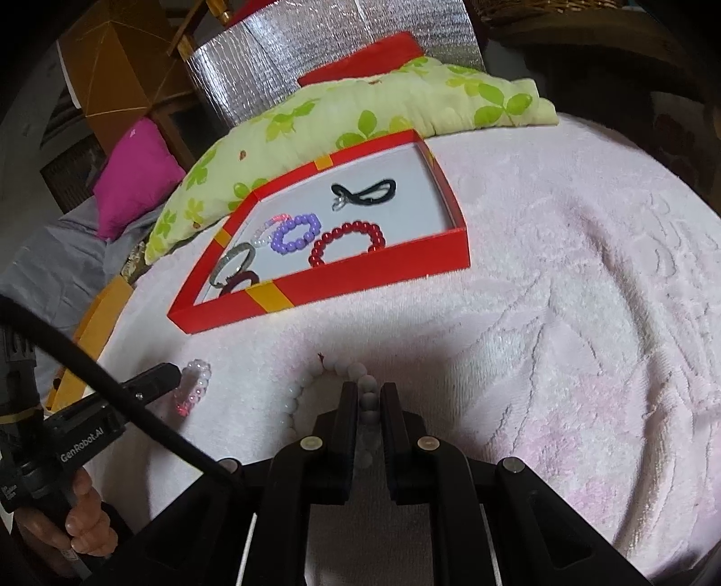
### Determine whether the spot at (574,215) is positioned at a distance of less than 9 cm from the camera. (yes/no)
no

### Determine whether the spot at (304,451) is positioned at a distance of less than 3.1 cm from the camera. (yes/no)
no

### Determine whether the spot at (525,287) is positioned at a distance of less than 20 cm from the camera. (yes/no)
yes

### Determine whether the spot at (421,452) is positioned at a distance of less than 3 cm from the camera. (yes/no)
no

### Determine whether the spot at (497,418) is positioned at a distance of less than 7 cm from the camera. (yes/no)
no

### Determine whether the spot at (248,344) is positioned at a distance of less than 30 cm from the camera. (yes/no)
yes

